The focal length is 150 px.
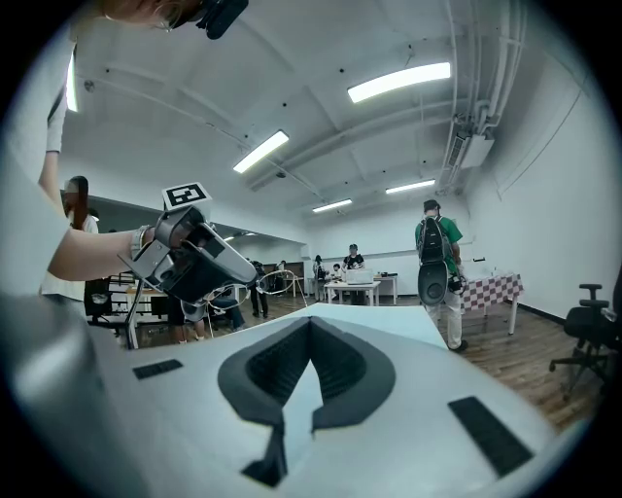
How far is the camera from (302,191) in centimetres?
437.6

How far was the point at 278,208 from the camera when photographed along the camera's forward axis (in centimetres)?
477.4

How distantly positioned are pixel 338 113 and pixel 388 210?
330.9cm

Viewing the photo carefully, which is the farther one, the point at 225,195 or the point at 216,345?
the point at 225,195

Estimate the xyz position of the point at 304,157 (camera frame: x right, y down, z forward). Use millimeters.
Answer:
(-114, -2036, 3031)

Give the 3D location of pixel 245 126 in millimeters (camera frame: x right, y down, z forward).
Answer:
(-1242, -2320, 2242)

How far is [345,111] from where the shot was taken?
200.3cm

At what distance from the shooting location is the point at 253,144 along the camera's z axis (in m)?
2.694

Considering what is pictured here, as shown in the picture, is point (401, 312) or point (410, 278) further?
point (410, 278)

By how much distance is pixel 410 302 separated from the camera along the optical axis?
126.94 inches

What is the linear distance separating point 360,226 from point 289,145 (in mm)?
3341

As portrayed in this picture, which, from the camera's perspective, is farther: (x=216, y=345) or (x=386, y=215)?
(x=386, y=215)

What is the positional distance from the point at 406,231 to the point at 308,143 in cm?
367.7

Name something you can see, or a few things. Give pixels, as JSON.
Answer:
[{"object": "glasses", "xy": [278, 274]}]

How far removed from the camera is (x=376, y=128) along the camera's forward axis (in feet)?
7.039

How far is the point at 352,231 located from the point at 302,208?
1935mm

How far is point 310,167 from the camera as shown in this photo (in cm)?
345.6

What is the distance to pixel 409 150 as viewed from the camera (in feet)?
8.408
